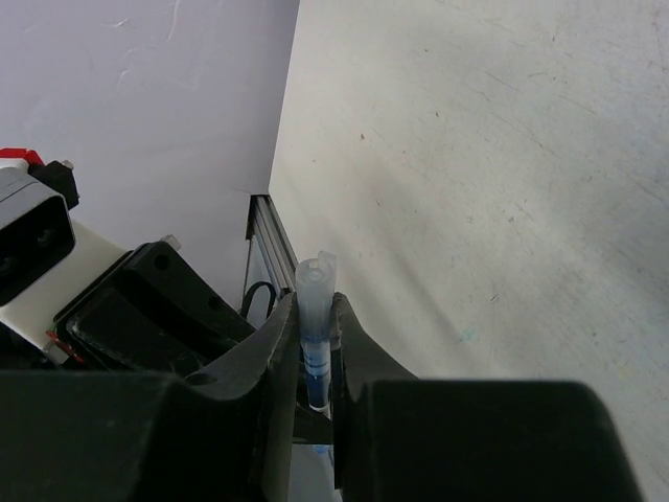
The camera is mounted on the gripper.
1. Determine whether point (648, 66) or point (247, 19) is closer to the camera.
Point (648, 66)
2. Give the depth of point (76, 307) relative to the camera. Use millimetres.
177 mm
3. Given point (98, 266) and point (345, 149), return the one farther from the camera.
Point (345, 149)
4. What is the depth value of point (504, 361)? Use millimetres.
225 mm
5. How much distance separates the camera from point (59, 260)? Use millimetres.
186 mm
